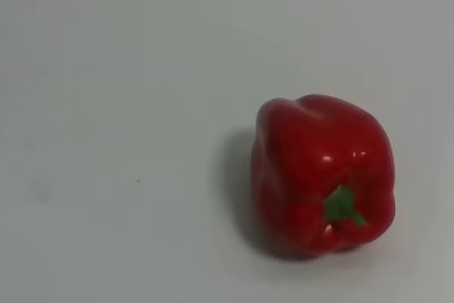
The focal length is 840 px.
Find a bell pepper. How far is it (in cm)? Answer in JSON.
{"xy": [321, 152], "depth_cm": 42.1}
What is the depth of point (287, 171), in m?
0.427
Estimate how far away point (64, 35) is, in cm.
56.9
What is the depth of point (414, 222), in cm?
47.1
